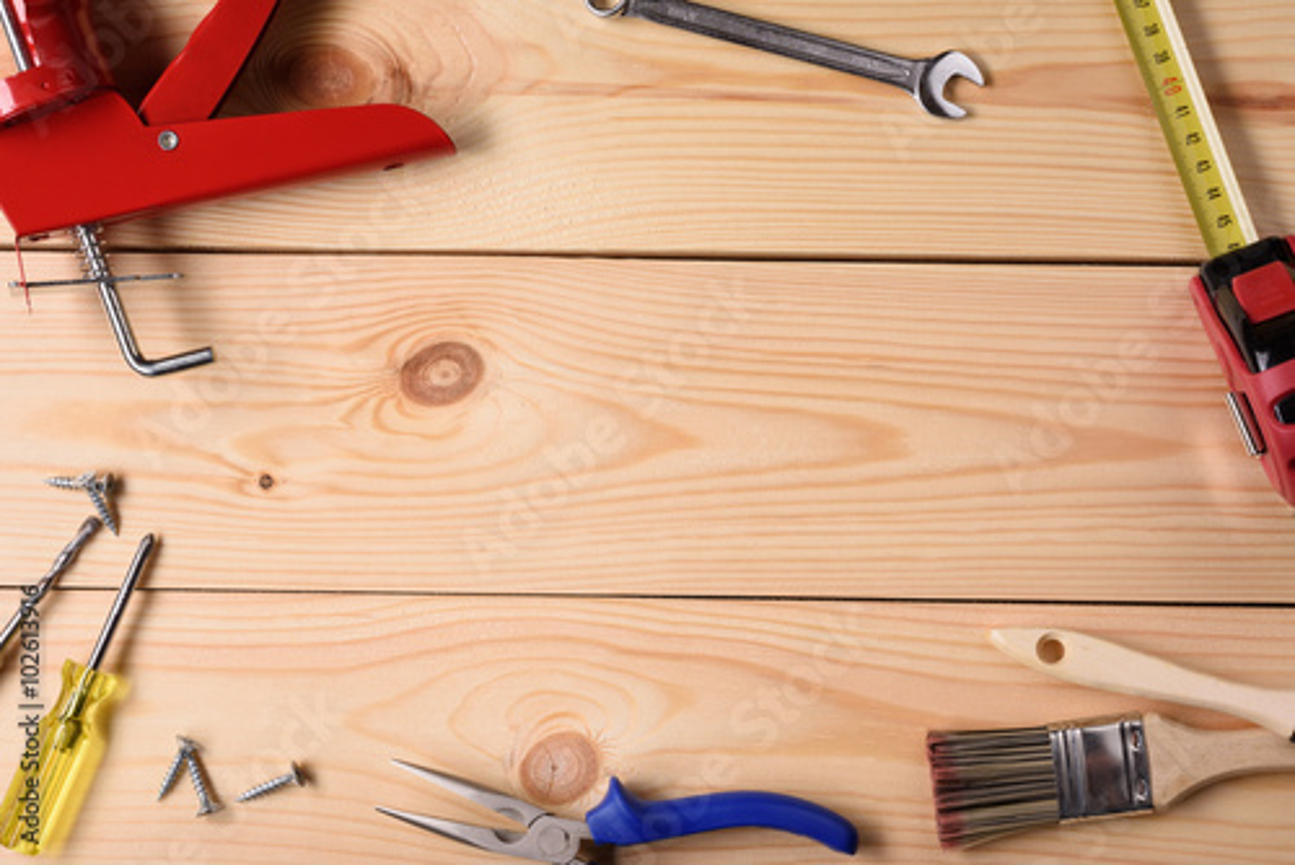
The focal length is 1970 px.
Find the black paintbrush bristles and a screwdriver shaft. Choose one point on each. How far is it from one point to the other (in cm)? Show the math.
Black paintbrush bristles: at (993, 783), depth ~ 66.9 cm
Screwdriver shaft: at (120, 602), depth ~ 68.5 cm
Gap in the image plane ~ 30.7 cm
Depth gap = 68.5 - 66.9 = 1.6 cm
Distance = sqrt(gap in the image plane**2 + depth gap**2) = sqrt(30.7**2 + 1.6**2) = 30.7 cm
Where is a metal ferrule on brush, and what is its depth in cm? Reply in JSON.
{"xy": [1102, 767], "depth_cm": 67.0}
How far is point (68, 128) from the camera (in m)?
0.667
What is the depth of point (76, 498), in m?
0.693
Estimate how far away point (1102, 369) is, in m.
0.700
